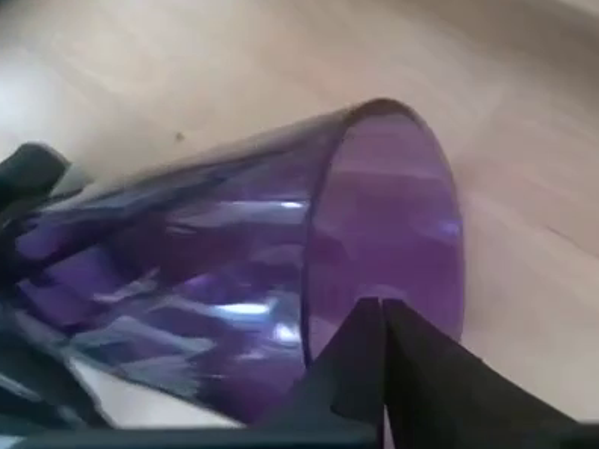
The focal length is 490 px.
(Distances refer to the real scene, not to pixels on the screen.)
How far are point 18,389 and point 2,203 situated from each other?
0.078 metres

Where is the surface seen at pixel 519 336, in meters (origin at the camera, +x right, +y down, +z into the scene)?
(0.065, 0.033, 0.140)

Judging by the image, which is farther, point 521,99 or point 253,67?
point 253,67

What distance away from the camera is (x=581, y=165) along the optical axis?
0.132 metres

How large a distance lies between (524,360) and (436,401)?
9.3 centimetres

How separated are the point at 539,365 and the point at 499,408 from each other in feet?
0.308

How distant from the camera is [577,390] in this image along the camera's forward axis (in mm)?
132

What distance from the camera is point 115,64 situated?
0.741 ft

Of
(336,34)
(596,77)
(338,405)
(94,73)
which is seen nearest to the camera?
(338,405)

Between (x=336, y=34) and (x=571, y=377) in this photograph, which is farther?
(x=336, y=34)

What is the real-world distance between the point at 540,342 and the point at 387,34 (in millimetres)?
108

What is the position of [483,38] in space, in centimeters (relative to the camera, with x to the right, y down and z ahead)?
(5.6, -5.6, 14.6)

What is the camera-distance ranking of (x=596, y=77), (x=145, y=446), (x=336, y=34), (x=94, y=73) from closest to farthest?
1. (x=145, y=446)
2. (x=596, y=77)
3. (x=336, y=34)
4. (x=94, y=73)

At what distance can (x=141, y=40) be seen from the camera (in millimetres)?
218

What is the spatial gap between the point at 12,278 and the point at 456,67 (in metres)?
0.164

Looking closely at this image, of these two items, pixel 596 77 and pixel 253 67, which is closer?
pixel 596 77

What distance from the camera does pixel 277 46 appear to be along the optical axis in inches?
7.22

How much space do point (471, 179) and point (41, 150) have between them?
0.644 ft

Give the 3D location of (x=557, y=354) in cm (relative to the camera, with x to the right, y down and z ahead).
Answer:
(7.5, 3.8, 13.5)

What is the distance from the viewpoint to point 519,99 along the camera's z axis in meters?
0.141

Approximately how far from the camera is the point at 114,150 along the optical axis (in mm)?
225

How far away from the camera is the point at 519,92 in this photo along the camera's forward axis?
5.54 inches

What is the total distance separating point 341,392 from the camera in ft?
0.207
